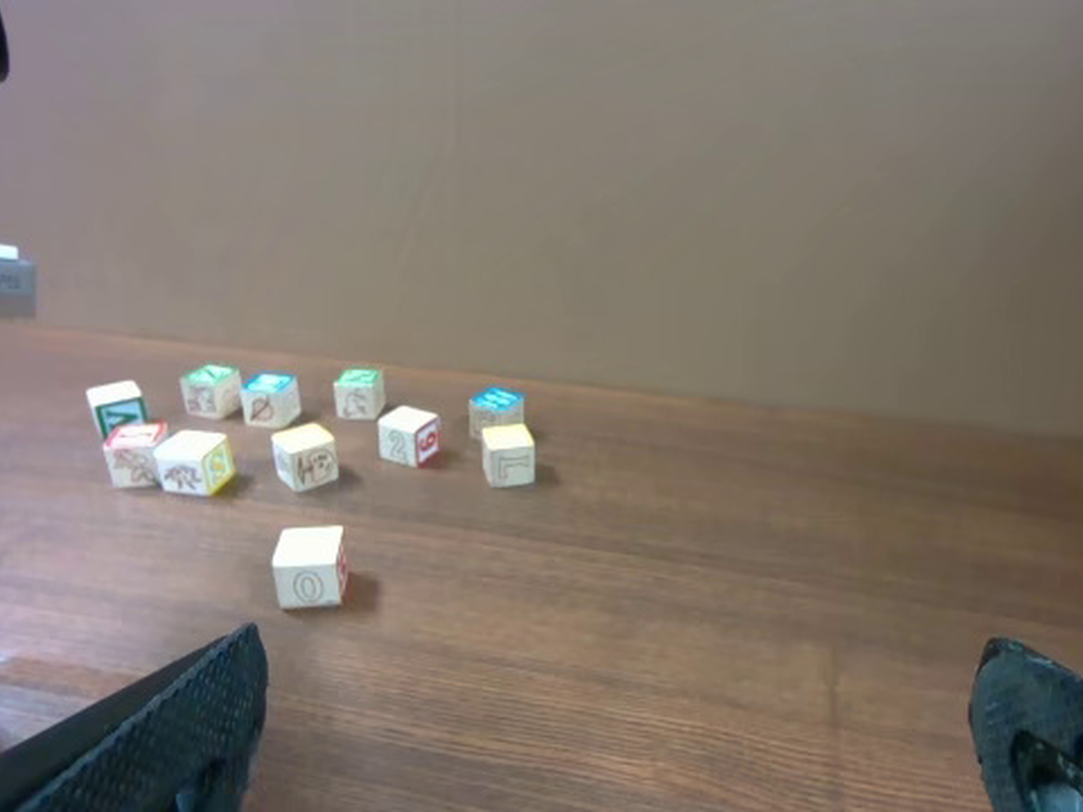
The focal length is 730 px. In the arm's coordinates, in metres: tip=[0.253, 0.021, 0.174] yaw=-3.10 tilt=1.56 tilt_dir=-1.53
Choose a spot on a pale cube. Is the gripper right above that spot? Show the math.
Pale cube: pixel (307, 562)
Going straight down, the gripper lands: below the image
Error right in the image: about -0.144 m
Error up in the image: about 0.220 m
Image right, in the arm's axes = (cos(yaw), sin(yaw)) = (cos(-3.10), sin(-3.10)) = (-0.999, -0.042)
Image up, in the arm's axes = (-sin(yaw), cos(yaw)) = (0.042, -0.999)
Move = error right * image right + error up * image up = -0.144 * (-0.999, -0.042) + 0.220 * (0.042, -0.999) = (0.153, -0.214) m
New position = tip + move = (0.253, 0.021) + (0.153, -0.214) = (0.406, -0.193) m
Length of the move = sqrt(0.153^2 + (-0.214)^2) = 0.263 m
Lined up (within 0.02 m)? 0.263 >= 0.02, so no
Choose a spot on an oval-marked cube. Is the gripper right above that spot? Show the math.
Oval-marked cube: pixel (192, 463)
Going straight down, the gripper lands: below the image
Error right in the image: about -0.252 m
Error up in the image: about 0.317 m
Image right, in the arm's axes = (cos(yaw), sin(yaw)) = (cos(-3.10), sin(-3.10)) = (-0.999, -0.042)
Image up, in the arm's axes = (-sin(yaw), cos(yaw)) = (0.042, -0.999)
Move = error right * image right + error up * image up = -0.252 * (-0.999, -0.042) + 0.317 * (0.042, -0.999) = (0.265, -0.306) m
New position = tip + move = (0.253, 0.021) + (0.265, -0.306) = (0.518, -0.285) m
Length of the move = sqrt(0.265^2 + (-0.306)^2) = 0.405 m
Lined up (within 0.02 m)? 0.405 >= 0.02, so no
